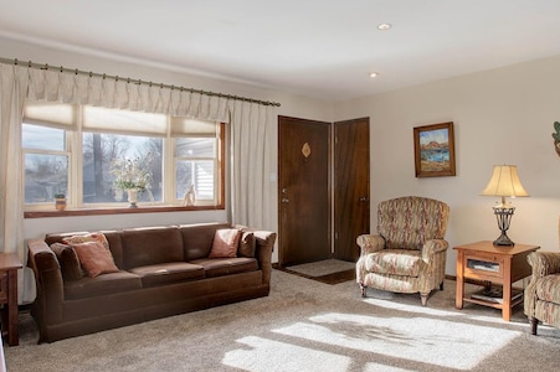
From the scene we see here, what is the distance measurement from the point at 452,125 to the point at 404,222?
1.36 m

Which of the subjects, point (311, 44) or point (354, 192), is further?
point (354, 192)

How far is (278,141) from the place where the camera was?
5.99 m

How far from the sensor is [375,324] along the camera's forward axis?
3.49m

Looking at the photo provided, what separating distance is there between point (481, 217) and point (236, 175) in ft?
9.75

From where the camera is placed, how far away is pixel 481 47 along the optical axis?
12.8 ft

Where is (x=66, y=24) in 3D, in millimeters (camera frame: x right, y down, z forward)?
(-1732, -1329, 3686)

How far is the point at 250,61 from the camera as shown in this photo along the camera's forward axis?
4.60 m

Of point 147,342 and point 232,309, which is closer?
point 147,342

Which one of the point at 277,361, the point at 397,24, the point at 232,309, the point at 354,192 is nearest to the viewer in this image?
the point at 277,361

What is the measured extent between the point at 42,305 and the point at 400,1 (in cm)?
344

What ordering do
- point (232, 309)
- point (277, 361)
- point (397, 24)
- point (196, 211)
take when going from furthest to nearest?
point (196, 211) > point (232, 309) > point (397, 24) > point (277, 361)

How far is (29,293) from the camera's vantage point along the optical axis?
4.13m

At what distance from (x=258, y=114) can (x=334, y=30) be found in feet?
7.11

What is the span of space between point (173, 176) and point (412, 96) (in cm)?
319

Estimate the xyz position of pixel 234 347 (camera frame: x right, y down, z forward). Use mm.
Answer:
(-318, 1156, 3075)

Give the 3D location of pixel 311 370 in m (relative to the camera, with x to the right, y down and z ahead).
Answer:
(0.20, 1.16, 2.66)

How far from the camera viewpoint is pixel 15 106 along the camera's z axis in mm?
4032

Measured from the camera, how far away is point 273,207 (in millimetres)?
5856

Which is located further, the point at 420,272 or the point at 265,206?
the point at 265,206

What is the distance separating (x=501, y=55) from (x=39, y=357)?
4.71 meters

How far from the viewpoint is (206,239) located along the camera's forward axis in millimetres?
4681

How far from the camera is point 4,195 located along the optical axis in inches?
156
